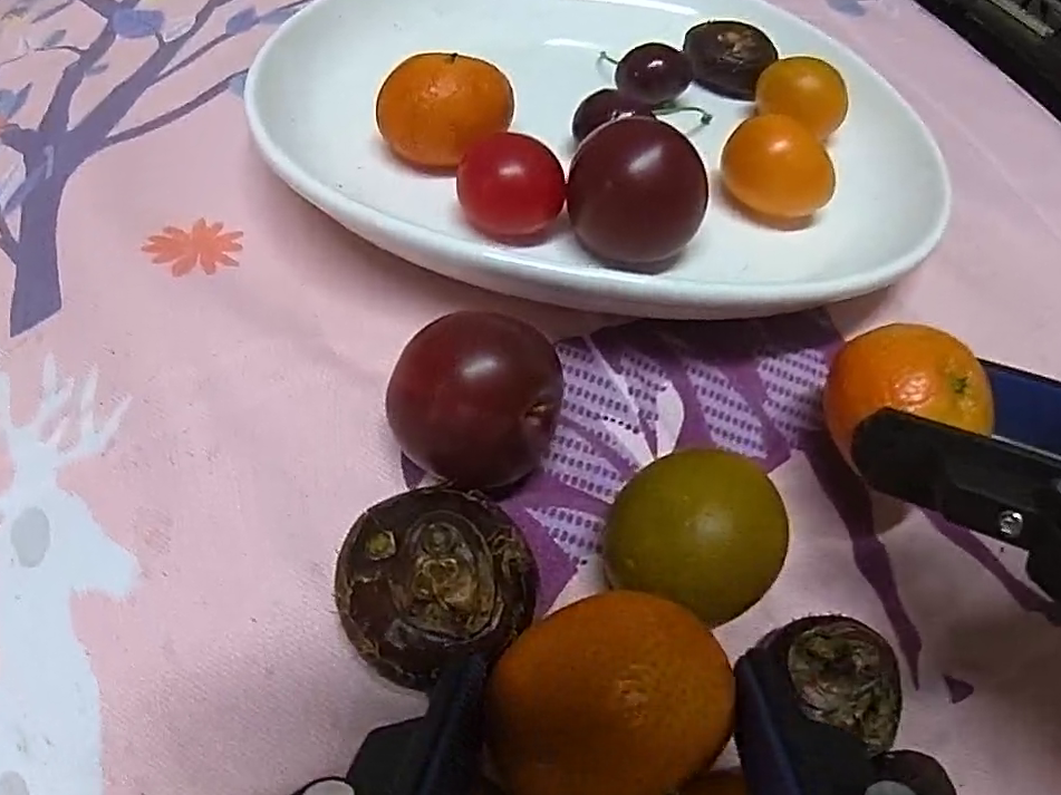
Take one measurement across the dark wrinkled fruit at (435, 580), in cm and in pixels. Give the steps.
Real size: about 4.0 cm
Edge pixels: (342, 622), (524, 541)
Size in pixels = sqrt((524 - 342)^2 + (622 - 541)^2) = 199 px
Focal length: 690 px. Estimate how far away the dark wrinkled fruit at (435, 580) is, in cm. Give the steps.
Distance = focal length * real size / size in pixels = 690 * 4.0 / 199 = 13.9 cm
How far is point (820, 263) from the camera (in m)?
0.21
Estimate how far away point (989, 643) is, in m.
0.16
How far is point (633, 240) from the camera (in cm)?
17.4
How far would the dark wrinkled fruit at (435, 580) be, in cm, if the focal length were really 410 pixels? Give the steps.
Distance = focal length * real size / size in pixels = 410 * 4.0 / 199 = 8.2 cm
